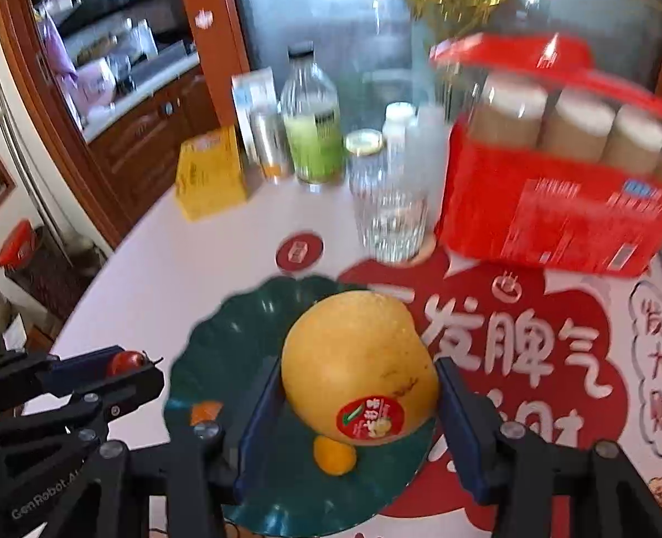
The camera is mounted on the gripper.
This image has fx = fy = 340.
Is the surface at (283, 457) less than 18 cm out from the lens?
No
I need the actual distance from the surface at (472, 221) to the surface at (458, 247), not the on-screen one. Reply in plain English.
Around 4.5 cm, point to point.
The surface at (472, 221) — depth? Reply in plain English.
31.3 cm or so.
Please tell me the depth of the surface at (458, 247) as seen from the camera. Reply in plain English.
Its depth is about 35.1 cm.
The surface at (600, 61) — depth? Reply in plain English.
Around 27.3 cm.
